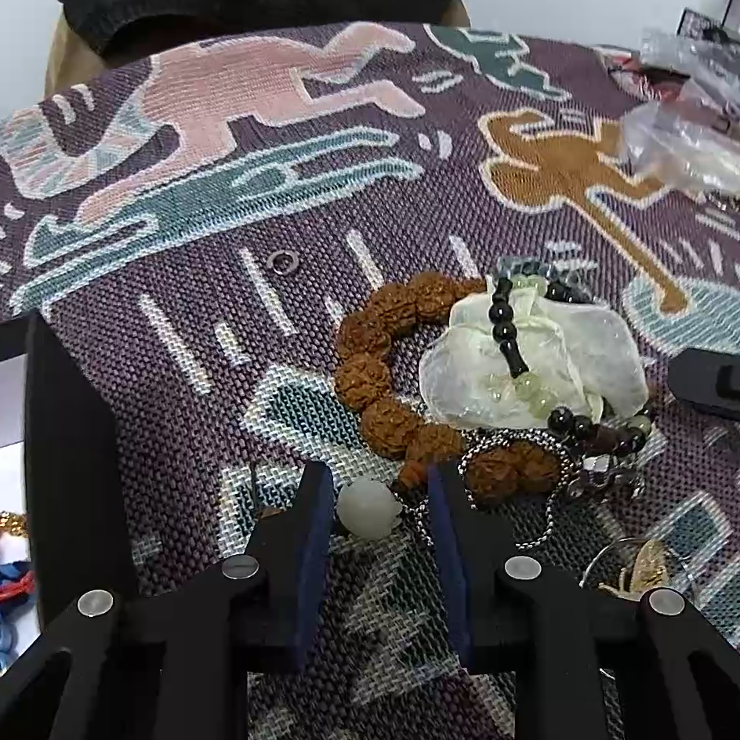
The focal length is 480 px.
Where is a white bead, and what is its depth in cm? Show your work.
Location: (370, 509)
Edges: (344, 483), (389, 535)
Apparent size = sqrt((389 - 344)^2 + (535 - 483)^2) = 69 px
Real size: about 1.9 cm
Depth = focal length * real size / apparent size = 480 * 1.9 / 69 = 13.2 cm
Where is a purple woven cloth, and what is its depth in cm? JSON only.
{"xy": [233, 308], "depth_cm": 18.7}
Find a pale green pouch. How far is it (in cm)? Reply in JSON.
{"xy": [531, 355], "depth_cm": 14.5}
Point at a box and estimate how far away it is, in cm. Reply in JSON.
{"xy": [68, 402], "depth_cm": 11.4}
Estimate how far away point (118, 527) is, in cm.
12.6
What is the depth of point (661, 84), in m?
0.335
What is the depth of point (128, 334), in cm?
17.6
